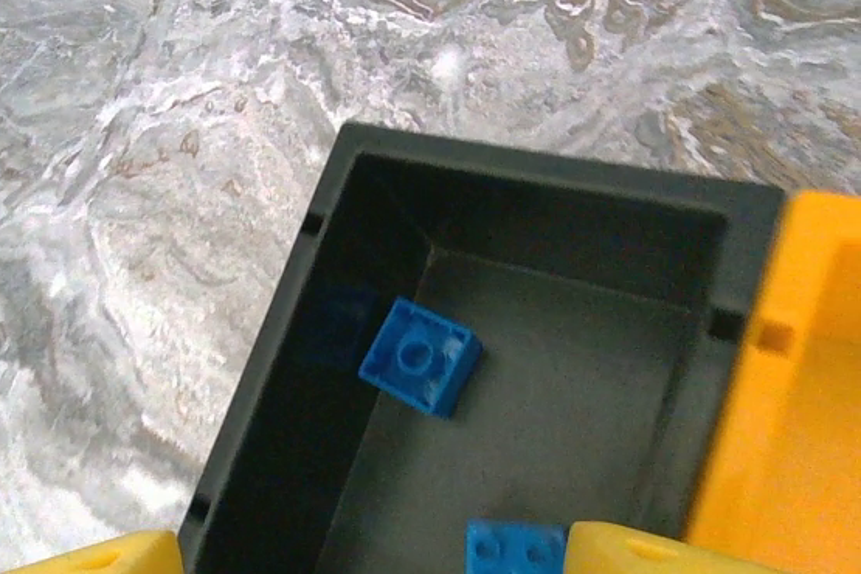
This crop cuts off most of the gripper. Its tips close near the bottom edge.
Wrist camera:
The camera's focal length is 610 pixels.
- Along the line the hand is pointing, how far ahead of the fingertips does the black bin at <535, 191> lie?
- Estimated 93 mm.
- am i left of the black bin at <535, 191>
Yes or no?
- Yes
